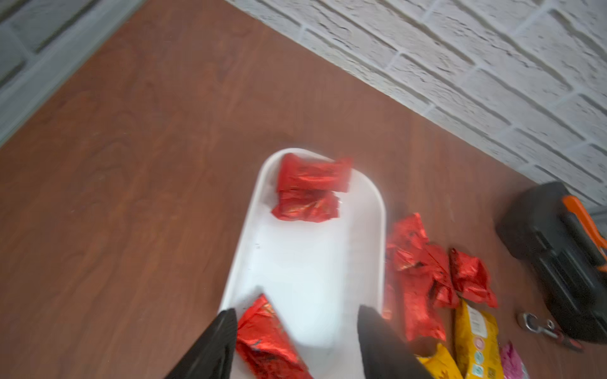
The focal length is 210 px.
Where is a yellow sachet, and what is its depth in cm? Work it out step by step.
Location: (477, 350)
Endpoints: (455, 340), (496, 338)
Size in pixels = sqrt((496 - 455)**2 + (340 - 338)**2) = 41 px
Real size ~ 5.5 cm
Depth = focal length * real size / size in pixels = 210 * 5.5 / 41 = 28.2 cm
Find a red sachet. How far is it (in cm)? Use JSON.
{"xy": [264, 346], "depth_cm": 22.3}
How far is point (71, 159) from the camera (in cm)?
24.1
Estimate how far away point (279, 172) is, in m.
0.282
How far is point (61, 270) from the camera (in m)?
0.209
